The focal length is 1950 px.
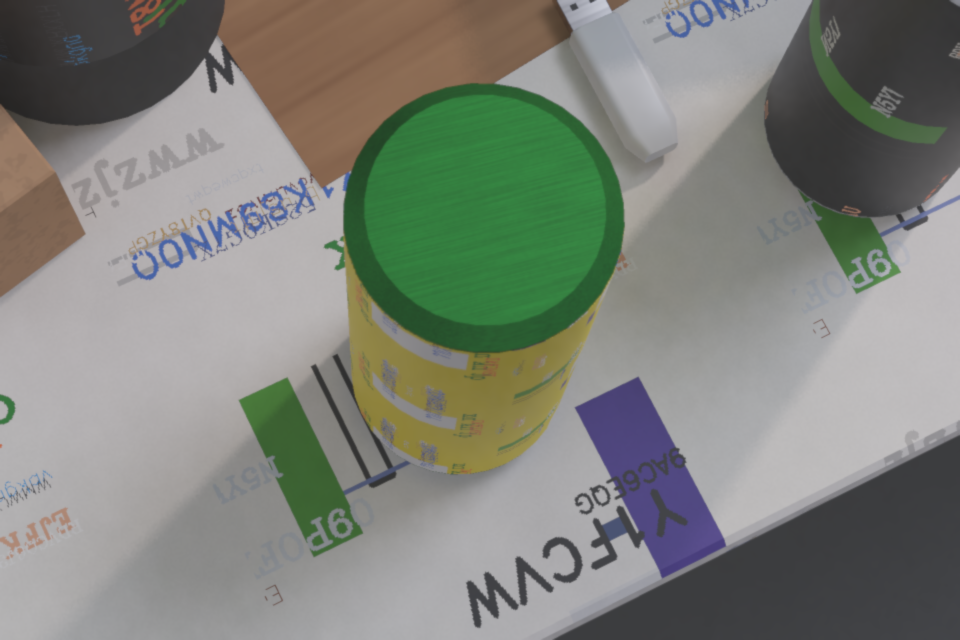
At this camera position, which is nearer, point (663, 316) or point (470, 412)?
point (470, 412)

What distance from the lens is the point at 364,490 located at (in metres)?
0.483

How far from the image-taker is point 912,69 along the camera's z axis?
0.415 meters

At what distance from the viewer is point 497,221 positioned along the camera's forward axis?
0.361m

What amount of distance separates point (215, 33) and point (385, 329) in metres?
0.165

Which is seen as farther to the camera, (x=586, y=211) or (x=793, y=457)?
(x=793, y=457)

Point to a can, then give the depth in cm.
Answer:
[474,270], 35.9 cm

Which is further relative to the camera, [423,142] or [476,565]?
[476,565]

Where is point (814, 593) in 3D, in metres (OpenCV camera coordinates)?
(0.219, 0.179, 1.275)

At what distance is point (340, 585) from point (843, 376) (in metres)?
0.138

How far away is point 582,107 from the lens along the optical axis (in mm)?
511

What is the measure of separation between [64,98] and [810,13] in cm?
18.3

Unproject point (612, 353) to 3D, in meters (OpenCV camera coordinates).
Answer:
(0.034, 0.009, 0.495)

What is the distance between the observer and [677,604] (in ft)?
4.164

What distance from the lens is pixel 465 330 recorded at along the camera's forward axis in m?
0.357

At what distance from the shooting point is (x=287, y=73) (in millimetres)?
509

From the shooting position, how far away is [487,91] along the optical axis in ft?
1.211
